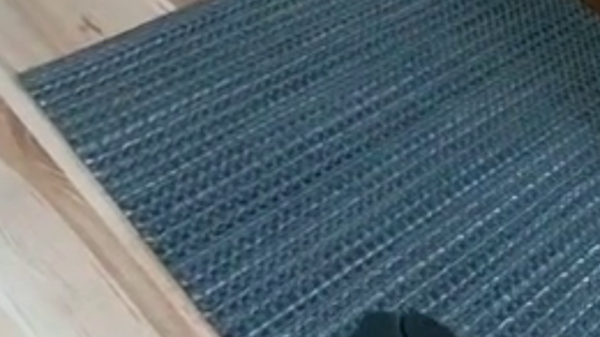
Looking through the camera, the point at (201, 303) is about 25.4 centimetres away.
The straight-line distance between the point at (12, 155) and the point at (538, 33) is 24.1 centimetres.
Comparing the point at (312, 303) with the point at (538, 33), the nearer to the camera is the point at (312, 303).
